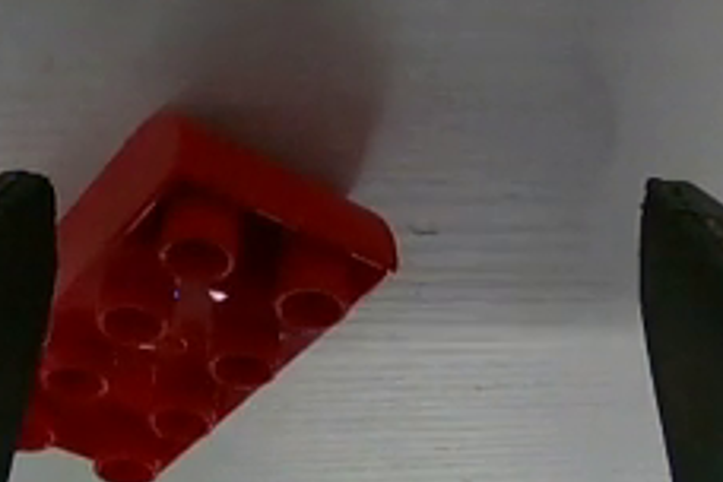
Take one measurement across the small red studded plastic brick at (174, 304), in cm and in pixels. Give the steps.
Physical span ≈ 3.4 cm
Edge pixels: (77, 200), (255, 390)
Apparent span = √((255 − 77)² + (390 − 200)²) = 260 px
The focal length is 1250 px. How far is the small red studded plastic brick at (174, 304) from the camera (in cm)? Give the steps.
Distance from the camera = focal length × physical span / apparent span = 1250 × 3.4 / 260 = 16.3 cm
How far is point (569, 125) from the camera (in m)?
0.163
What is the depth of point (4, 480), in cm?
13.2
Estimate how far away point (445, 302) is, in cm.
18.8
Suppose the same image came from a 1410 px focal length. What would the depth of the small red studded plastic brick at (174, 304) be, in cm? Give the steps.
Distance from the camera = focal length × physical span / apparent span = 1410 × 3.4 / 260 = 18.4 cm
